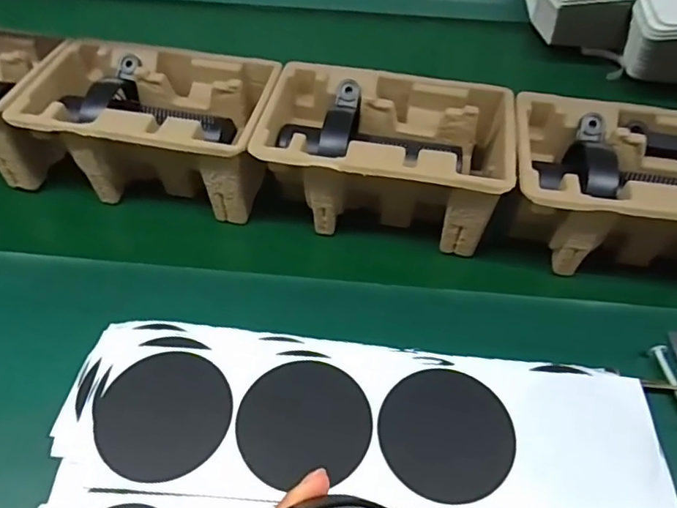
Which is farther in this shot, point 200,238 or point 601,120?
point 200,238

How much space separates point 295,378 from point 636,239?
13.17 inches

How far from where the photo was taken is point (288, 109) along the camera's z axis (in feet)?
1.825

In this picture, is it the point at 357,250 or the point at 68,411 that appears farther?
the point at 357,250

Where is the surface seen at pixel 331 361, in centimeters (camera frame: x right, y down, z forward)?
(-0.5, 8.3, 42.8)

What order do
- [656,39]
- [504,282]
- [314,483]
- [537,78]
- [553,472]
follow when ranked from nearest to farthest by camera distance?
1. [314,483]
2. [553,472]
3. [504,282]
4. [656,39]
5. [537,78]

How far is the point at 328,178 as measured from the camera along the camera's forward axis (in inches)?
19.25

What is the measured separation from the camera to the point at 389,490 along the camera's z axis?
369 mm

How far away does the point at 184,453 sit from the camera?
38.2 centimetres

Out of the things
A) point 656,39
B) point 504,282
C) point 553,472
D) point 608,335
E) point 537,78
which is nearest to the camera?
point 553,472

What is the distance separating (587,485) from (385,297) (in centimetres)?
21.8

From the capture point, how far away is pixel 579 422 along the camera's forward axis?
0.395 meters

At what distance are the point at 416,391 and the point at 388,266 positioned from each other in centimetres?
18.6

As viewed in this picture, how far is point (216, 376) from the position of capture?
1.360 feet

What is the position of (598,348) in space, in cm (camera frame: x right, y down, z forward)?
(21.9, 8.0, 46.8)

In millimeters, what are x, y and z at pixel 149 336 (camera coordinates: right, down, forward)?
(-152, 66, 446)

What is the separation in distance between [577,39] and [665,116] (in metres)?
0.287

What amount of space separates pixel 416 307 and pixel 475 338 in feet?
0.195

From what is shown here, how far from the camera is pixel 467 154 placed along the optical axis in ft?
1.747

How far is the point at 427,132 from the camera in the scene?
0.535 meters

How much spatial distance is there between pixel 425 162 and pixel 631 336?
0.227 meters

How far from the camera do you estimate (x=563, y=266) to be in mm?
515
